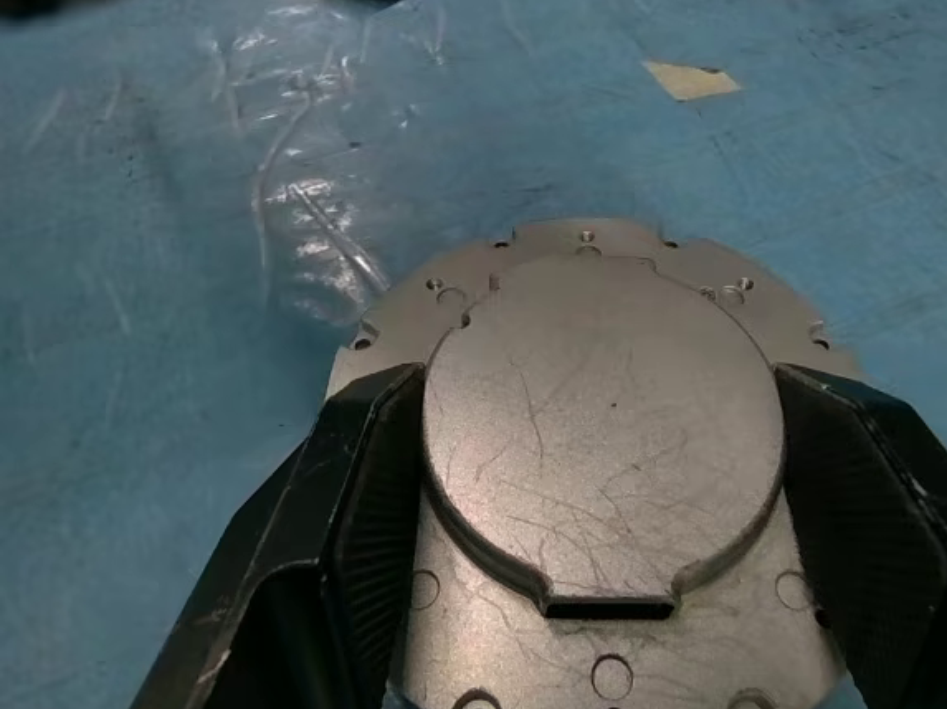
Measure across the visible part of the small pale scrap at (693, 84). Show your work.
Physical size ~ 2.9 cm
Opposite edges: (656, 80), (740, 90)
Size in pixels = sqrt((740 - 656)**2 + (90 - 80)**2) = 85 px
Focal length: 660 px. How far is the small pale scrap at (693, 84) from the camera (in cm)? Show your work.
Distance = focal length * physical size / size in pixels = 660 * 2.9 / 85 = 22.5 cm
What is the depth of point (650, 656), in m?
0.076
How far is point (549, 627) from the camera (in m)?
0.077
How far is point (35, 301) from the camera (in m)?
0.173
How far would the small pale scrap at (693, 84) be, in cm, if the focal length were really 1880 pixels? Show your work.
Distance = focal length * physical size / size in pixels = 1880 * 2.9 / 85 = 64.1 cm
